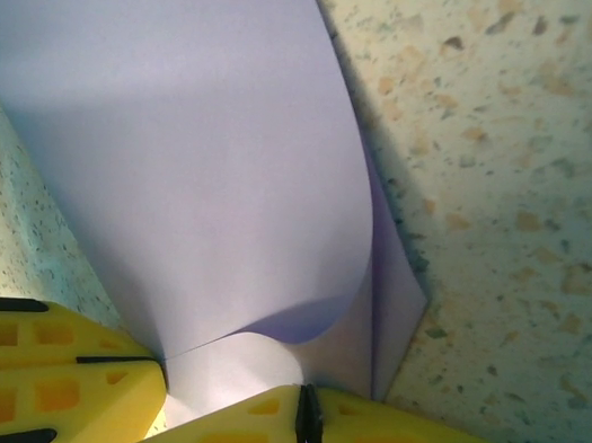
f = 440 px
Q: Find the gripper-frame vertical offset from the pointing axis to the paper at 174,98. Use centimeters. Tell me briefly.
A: Approximately 5.9 centimeters up.
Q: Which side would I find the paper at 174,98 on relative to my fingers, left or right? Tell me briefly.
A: The paper at 174,98? left.
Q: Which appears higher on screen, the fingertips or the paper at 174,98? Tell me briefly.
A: The paper at 174,98 is higher in the picture.
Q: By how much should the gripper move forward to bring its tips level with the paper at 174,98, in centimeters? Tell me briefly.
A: Close to 2.5 centimeters.
